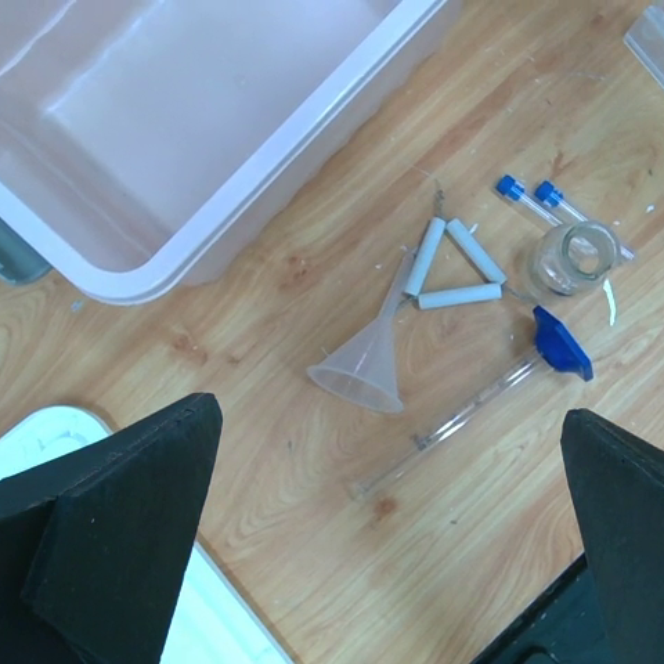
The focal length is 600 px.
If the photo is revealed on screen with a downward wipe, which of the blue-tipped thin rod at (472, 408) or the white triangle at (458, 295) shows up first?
The white triangle

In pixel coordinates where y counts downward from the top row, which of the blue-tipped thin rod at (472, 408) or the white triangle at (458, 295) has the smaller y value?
The white triangle

